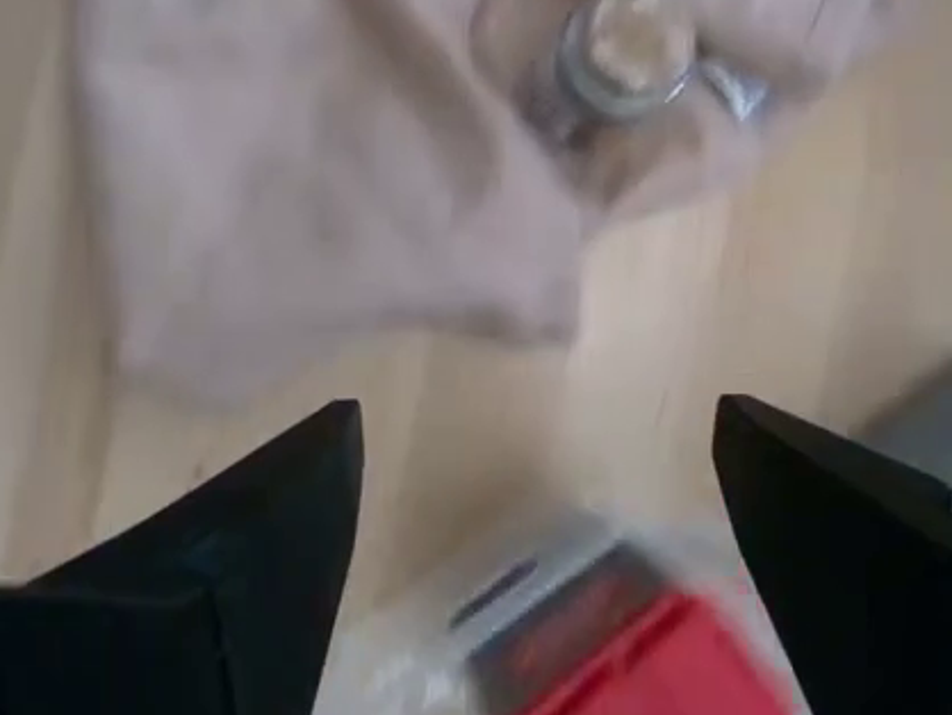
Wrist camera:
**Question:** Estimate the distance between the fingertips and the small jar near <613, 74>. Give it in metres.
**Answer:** 0.123 metres

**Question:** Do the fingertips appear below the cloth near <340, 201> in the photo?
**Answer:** Yes

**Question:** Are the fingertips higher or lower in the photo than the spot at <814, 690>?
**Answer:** Higher

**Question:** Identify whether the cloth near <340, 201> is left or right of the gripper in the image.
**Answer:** Left

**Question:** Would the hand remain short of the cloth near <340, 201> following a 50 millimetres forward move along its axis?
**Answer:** Yes

